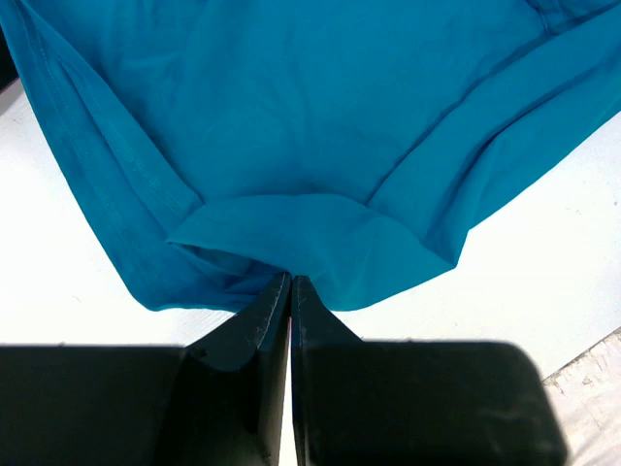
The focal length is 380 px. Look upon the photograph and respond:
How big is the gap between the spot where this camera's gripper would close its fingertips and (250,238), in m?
0.096

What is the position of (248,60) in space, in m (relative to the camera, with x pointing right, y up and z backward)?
(-0.040, 0.124, -0.262)

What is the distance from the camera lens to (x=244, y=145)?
0.271 m

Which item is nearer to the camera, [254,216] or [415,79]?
[254,216]

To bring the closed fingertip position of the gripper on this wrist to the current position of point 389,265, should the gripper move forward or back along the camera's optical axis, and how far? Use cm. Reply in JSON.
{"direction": "forward", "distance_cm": 11.8}

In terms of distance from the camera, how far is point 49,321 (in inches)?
11.05

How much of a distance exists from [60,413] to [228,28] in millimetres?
278

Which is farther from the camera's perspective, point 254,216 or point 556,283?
point 556,283

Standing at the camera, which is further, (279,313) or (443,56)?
(443,56)

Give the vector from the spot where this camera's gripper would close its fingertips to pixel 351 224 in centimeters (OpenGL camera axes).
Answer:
(3.6, 2.7, -10.7)

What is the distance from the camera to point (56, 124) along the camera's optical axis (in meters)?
0.245

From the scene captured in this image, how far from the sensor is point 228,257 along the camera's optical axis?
0.841 ft

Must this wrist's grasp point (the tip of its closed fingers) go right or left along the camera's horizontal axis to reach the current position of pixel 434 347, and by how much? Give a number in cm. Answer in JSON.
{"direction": "right", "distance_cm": 1.7}

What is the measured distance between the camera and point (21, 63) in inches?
9.03

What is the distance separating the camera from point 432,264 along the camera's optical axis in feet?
0.915

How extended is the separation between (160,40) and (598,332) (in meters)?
0.433

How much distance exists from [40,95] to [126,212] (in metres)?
0.089

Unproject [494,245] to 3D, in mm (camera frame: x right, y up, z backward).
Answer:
(156, -5, -312)

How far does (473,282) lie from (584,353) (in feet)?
0.449

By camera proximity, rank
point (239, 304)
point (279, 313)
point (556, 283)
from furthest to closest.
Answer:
1. point (556, 283)
2. point (239, 304)
3. point (279, 313)

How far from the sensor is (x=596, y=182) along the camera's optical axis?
1.027 feet

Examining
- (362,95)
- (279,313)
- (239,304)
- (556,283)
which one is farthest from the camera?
(556,283)

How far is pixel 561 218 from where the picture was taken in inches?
12.40

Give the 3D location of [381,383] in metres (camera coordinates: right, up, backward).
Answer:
(0.006, -0.012, -0.032)

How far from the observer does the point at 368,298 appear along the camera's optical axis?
0.276 m

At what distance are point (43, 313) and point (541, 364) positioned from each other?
0.417 meters

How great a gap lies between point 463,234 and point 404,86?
0.120 m
